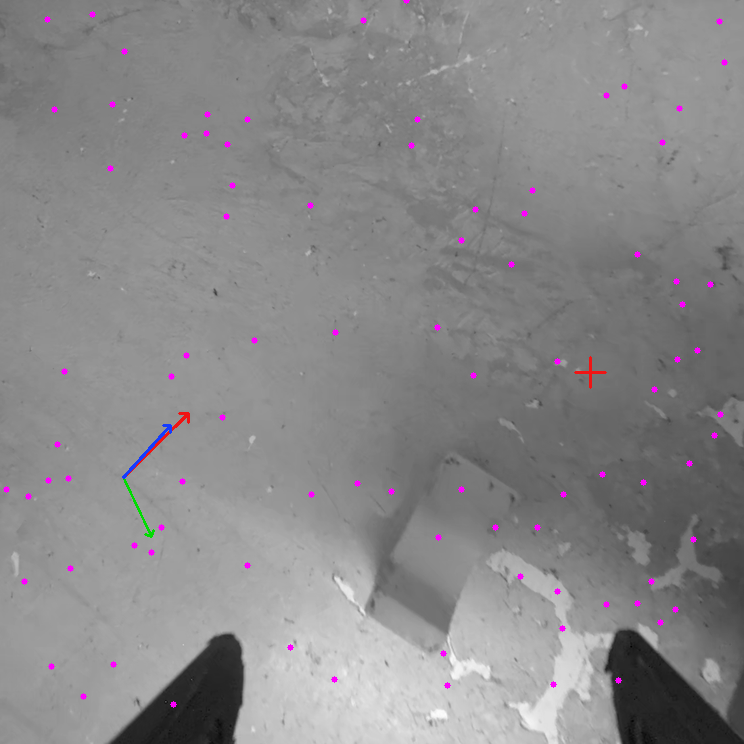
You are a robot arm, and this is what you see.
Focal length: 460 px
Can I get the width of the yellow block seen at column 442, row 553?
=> 1.1 inches
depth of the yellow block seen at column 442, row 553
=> 6.6 inches
